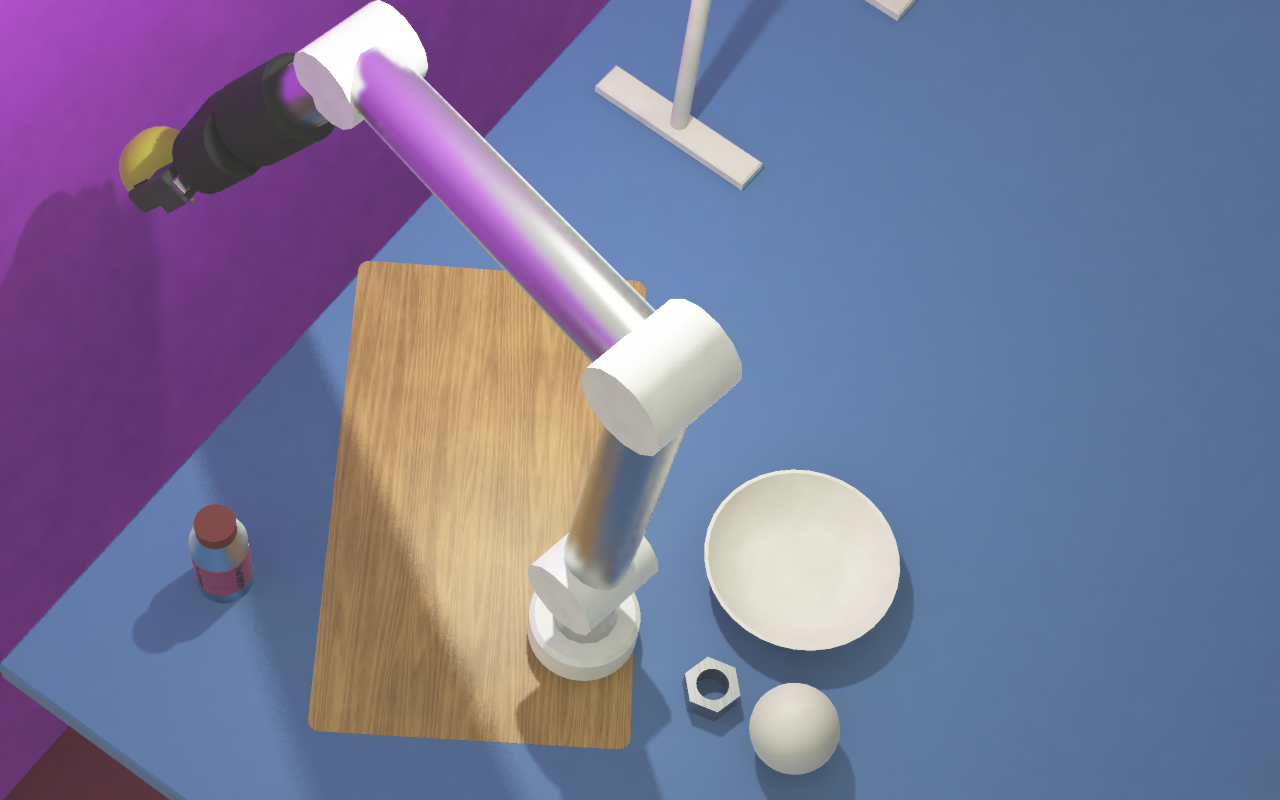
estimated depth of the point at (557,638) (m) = 1.57
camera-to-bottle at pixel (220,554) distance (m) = 1.53
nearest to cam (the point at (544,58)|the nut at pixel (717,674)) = nut at pixel (717,674)
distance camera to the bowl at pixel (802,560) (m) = 1.65
